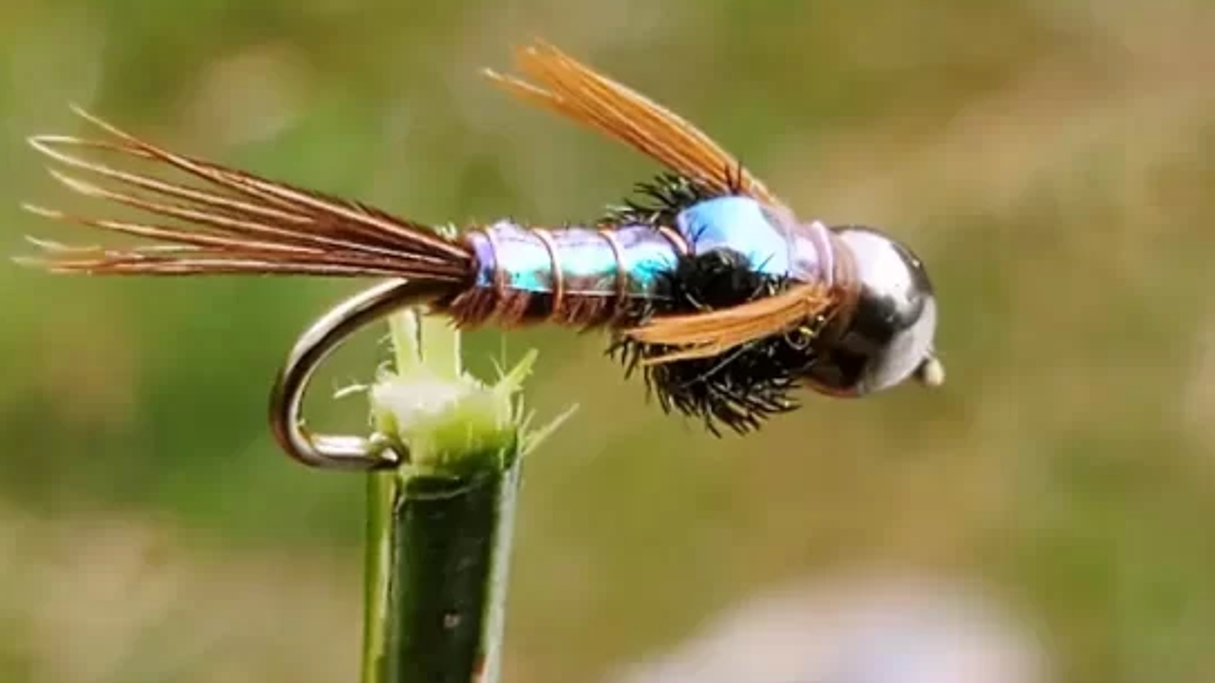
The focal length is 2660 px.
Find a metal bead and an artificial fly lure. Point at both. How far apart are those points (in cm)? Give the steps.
Metal bead: at (882, 321), depth ~ 5.0 cm
Artificial fly lure: at (611, 274), depth ~ 4.6 cm
Difference across the image ~ 0.5 cm
Depth difference = 5.0 - 4.6 = 0.4 cm
Total distance = sqrt(difference across the image**2 + depth difference**2) = sqrt(0.5**2 + 0.4**2) = 0.6 cm
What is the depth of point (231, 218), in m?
0.043
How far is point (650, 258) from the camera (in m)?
0.047
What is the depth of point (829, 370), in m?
0.050
